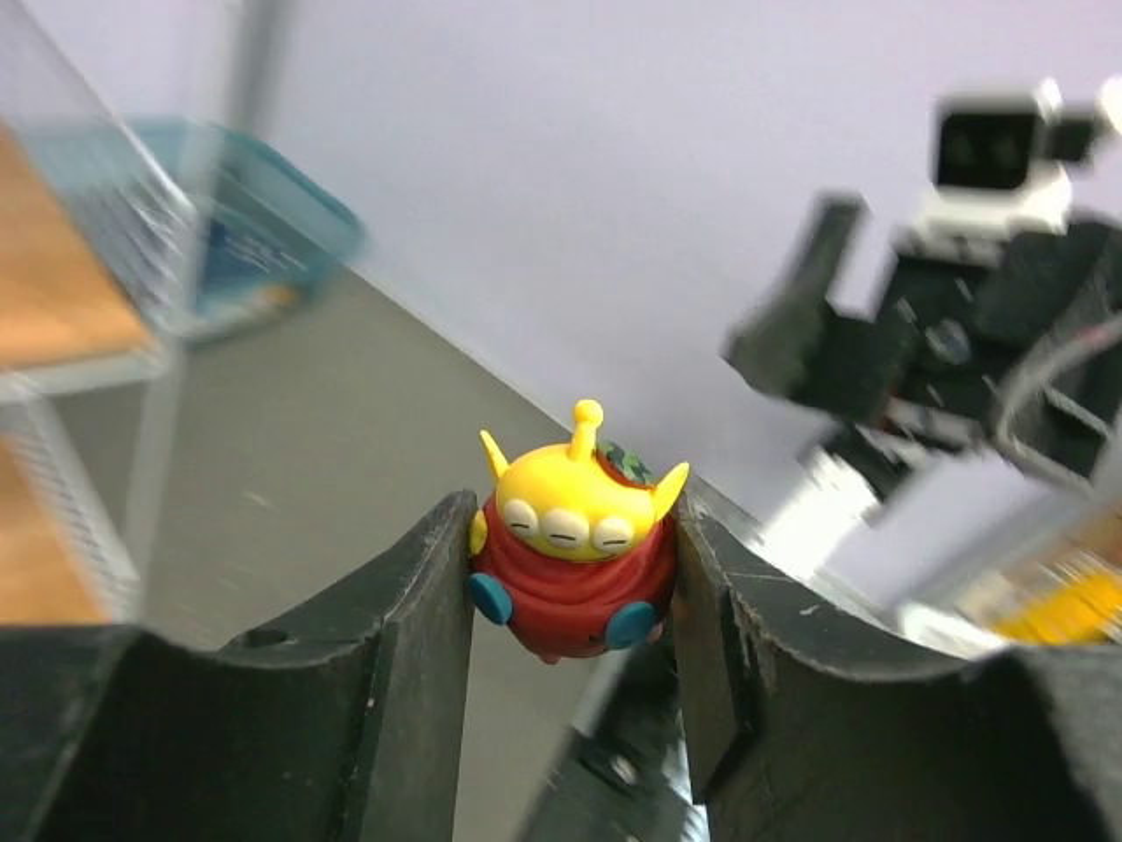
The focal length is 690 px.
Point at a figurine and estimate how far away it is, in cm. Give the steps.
Position in the image: (570, 548)
Edge pixels: (561, 656), (590, 400)
Size in pixels = √((590 - 561)² + (656 - 400)²) = 258 px
Physical size ≈ 4.8 cm
Distance from the camera = focal length × physical size / size in pixels = 690 × 4.8 / 258 = 12.8 cm
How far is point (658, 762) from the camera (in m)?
0.54
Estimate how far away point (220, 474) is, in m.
0.55
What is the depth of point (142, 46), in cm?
70.4
